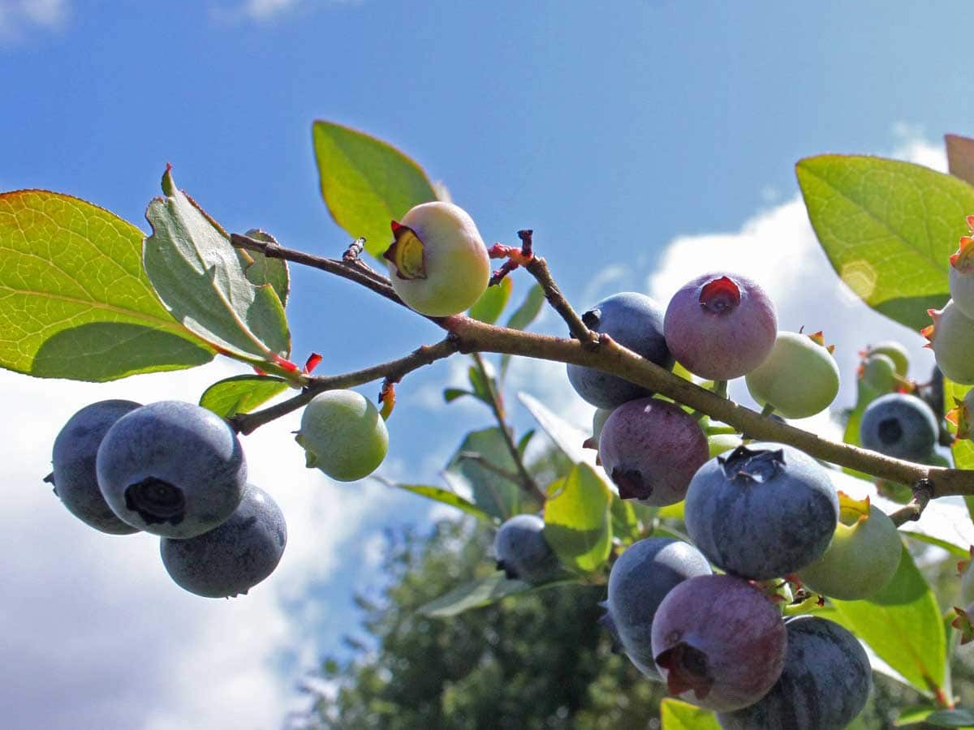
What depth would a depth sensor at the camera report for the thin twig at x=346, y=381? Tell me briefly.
14 centimeters.
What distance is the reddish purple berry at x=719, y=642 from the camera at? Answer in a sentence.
That's 12 centimeters.
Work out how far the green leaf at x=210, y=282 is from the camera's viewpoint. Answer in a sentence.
It's about 14 centimeters away.
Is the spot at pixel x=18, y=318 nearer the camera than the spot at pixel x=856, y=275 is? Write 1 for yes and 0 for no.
1
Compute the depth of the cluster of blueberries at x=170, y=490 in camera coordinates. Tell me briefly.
13 centimeters.
